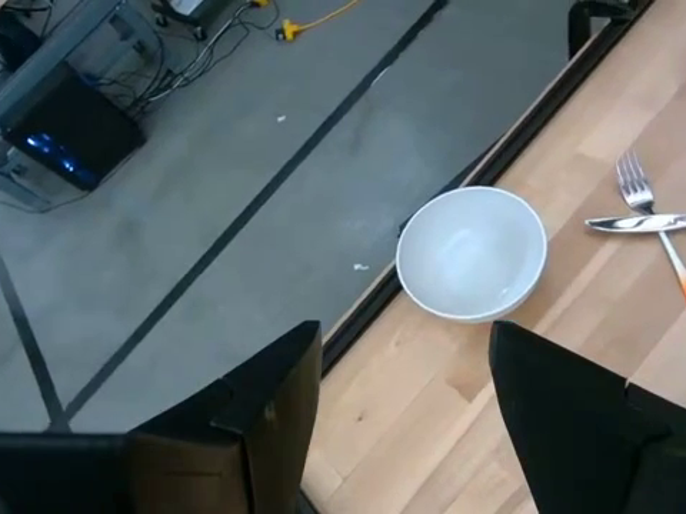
Question: Let me know the depth of pixel (335, 300). [centimetres] Round it.
Answer: 168 cm.

Question: As seen in the photo, which lies farther from the camera: pixel (453, 76) or pixel (340, 417)?
Answer: Pixel (453, 76).

Question: Tell me how far into the scene pixel (319, 479) sits, measured from the camera. [centimetres] Round it.
Answer: 50 cm.

